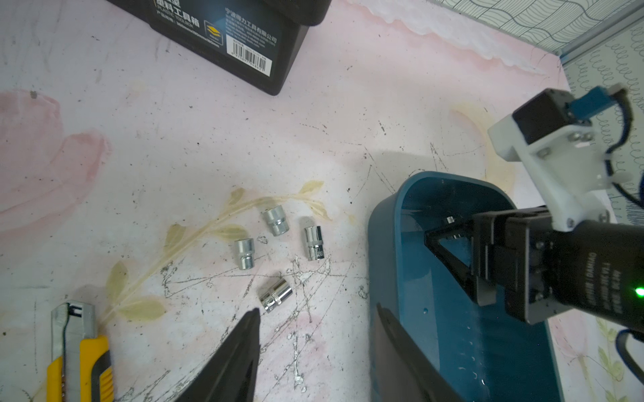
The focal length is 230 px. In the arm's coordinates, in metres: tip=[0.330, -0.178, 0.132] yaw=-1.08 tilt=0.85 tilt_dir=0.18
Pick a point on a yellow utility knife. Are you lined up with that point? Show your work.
Yellow utility knife: at (79, 370)
Where the gripper would land if it went straight down: (276, 301)
Offset right in the picture ≈ -0.119 m
Offset up in the picture ≈ -0.033 m
Picture right, in the arm's axes = (cos(yaw), sin(yaw)) = (cos(-1.08), sin(-1.08)) = (0.471, -0.882)
Picture up, in the arm's axes = (-sin(yaw), cos(yaw)) = (0.882, 0.471)
Move = offset right * picture right + offset up * picture up = -0.119 * (0.471, -0.882) + (-0.033) * (0.882, 0.471) = (-0.085, 0.089) m
Target = tip + move = (0.330, -0.178) + (-0.085, 0.089) = (0.245, -0.089) m
Length of the move = sqrt((-0.085)^2 + 0.089^2) = 0.123 m
Lined up (within 0.02 m)? 0.123 >= 0.02, so no
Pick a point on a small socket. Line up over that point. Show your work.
Small socket: at (273, 215)
Where the gripper would land if it went straight down: (276, 301)
Offset right in the picture ≈ -0.008 m
Offset up in the picture ≈ 0.068 m
Picture right, in the arm's axes = (cos(yaw), sin(yaw)) = (cos(-1.08), sin(-1.08)) = (0.471, -0.882)
Picture up, in the arm's axes = (-sin(yaw), cos(yaw)) = (0.882, 0.471)
Move = offset right * picture right + offset up * picture up = -0.008 * (0.471, -0.882) + 0.068 * (0.882, 0.471) = (0.056, 0.039) m
Target = tip + move = (0.330, -0.178) + (0.056, 0.039) = (0.386, -0.139) m
Length of the move = sqrt(0.056^2 + 0.039^2) = 0.068 m
Lined up before moving (within 0.02 m)? 0.068 >= 0.02, so no
